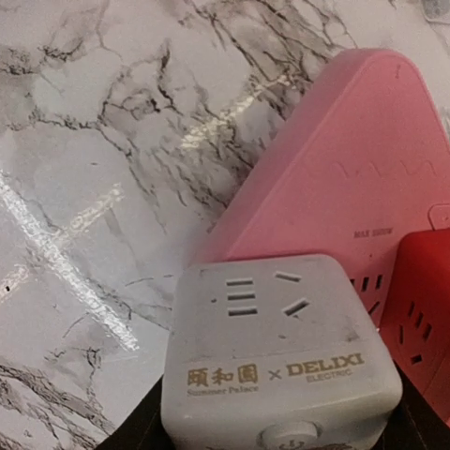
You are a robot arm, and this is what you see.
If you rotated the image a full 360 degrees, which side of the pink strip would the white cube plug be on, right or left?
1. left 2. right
1. left
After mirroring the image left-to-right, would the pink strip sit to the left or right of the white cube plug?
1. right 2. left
2. left
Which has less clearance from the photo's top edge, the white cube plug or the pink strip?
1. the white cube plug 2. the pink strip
2. the pink strip
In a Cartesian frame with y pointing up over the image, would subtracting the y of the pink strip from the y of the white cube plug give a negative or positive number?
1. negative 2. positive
1. negative
